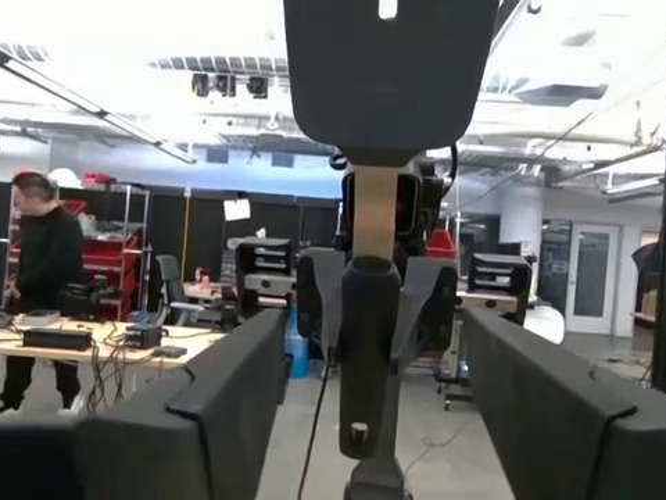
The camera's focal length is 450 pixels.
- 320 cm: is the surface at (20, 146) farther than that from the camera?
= Yes
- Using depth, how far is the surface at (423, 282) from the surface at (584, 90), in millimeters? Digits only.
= 4353
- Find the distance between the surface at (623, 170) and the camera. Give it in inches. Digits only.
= 200.8
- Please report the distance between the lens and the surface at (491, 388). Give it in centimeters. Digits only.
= 8.9
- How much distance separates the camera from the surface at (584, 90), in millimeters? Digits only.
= 3810
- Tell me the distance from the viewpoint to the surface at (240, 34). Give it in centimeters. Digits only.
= 385.4
